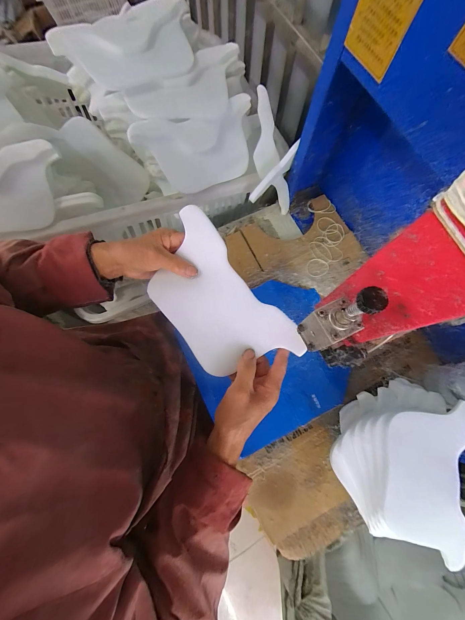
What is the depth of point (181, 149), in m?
0.493
